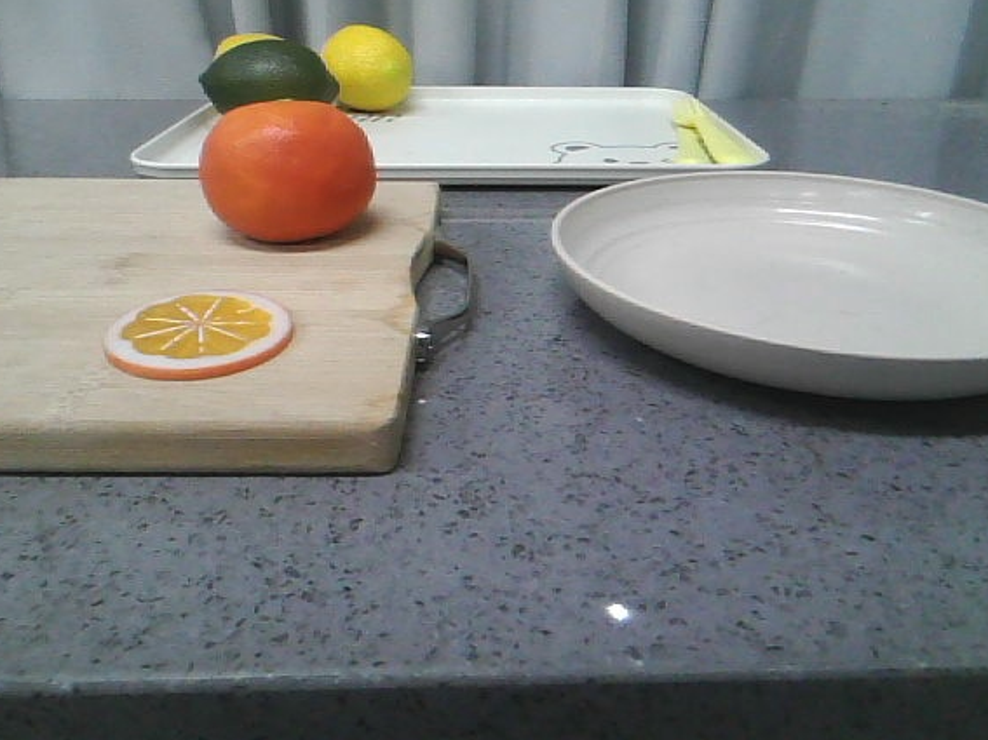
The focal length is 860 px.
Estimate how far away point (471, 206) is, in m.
0.494
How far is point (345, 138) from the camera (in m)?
0.346
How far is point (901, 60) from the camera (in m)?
0.772
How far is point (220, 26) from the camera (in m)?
0.799
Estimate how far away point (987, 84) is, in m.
0.835
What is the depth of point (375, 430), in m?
0.230
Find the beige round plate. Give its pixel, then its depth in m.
(941, 277), 0.356 m
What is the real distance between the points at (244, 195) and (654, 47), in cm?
53.5
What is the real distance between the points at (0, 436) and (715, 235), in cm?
30.5
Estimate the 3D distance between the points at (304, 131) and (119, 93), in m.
0.501
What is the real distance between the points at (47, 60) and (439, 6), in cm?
34.9
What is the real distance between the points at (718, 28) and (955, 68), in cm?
22.2
